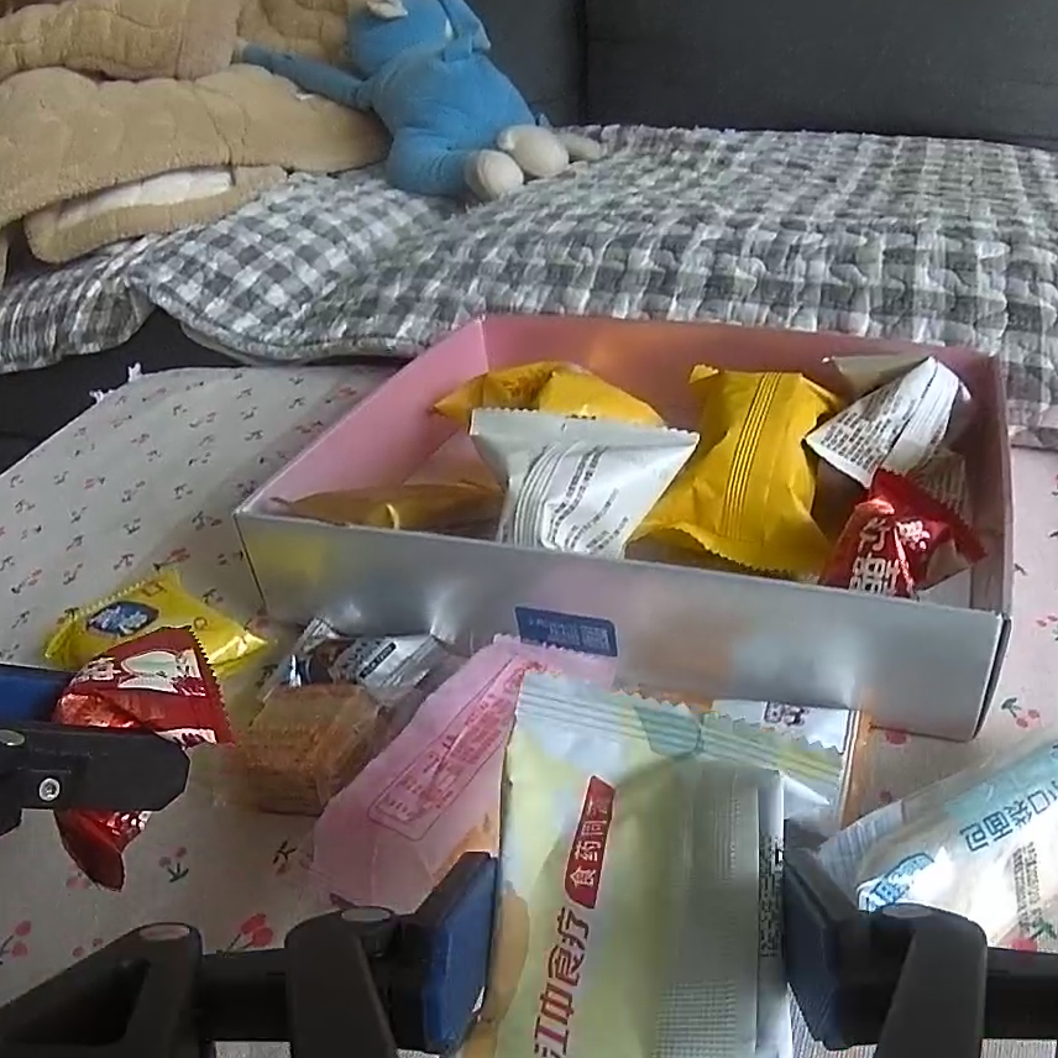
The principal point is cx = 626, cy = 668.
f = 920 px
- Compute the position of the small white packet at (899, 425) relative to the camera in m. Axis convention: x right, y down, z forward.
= 0.097, -0.086, 0.319
